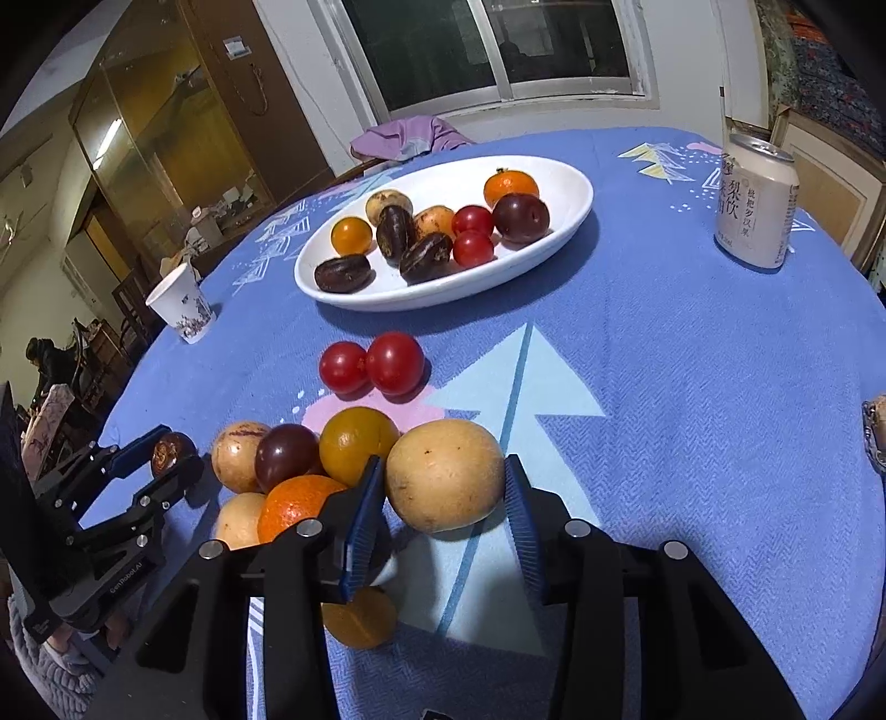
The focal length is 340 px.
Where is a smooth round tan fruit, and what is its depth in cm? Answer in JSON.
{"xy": [444, 478], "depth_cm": 10.8}
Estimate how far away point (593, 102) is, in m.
0.873
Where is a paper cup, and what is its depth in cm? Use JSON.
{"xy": [176, 298], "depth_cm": 29.7}
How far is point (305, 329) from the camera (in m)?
0.261
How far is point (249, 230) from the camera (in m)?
0.958
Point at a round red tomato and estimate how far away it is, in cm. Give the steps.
Pixel: (395, 358)
Edges: (395, 332), (395, 396)
Apparent size = 396 − 332 = 64 px
Physical size ≈ 3.3 cm
Depth = focal length × physical size ÷ apparent size = 340 × 3.3 ÷ 64 = 17.5 cm
